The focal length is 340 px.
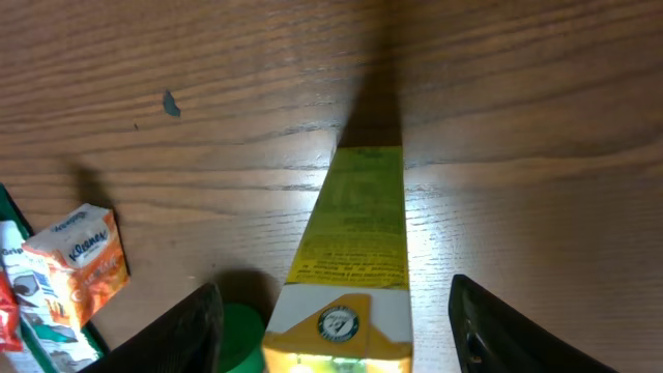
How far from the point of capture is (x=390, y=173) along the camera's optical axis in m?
0.158

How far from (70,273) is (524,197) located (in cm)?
28.9

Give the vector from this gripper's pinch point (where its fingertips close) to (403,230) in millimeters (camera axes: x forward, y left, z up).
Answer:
(25, -27, 19)

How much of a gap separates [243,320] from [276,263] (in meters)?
0.052

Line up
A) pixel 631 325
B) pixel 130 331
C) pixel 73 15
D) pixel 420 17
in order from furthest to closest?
pixel 130 331, pixel 631 325, pixel 73 15, pixel 420 17

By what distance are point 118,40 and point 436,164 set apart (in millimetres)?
196

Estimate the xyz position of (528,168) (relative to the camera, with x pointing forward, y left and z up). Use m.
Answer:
(0.186, -0.112, 0.009)

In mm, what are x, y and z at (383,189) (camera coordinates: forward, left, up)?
(146, -24, -2)

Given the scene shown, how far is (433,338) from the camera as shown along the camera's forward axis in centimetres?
26.0

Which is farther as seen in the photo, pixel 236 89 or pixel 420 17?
pixel 236 89

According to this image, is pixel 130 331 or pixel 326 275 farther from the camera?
pixel 130 331

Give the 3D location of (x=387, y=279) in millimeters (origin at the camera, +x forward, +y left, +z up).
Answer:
(100, -18, -28)

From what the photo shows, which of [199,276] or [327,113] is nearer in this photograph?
[327,113]

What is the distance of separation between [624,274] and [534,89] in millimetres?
136

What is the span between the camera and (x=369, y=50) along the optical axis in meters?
0.172

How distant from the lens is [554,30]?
0.154m

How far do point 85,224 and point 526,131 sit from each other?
11.23 inches

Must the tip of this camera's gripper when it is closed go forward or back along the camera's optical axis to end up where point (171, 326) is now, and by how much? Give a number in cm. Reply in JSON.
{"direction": "back", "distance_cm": 2.7}

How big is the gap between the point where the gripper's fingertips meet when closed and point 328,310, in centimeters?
0.3

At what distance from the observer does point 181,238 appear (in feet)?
0.834

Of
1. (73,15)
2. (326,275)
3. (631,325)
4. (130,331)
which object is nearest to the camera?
(326,275)

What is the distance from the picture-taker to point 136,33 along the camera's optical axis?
18.8 centimetres

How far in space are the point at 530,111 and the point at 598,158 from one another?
46 mm

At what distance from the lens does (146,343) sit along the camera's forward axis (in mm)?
61

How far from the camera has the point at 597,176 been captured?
0.182 meters

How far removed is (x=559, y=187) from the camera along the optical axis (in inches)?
7.39

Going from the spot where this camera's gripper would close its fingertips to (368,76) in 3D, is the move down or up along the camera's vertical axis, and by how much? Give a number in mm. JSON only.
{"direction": "up", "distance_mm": 92}
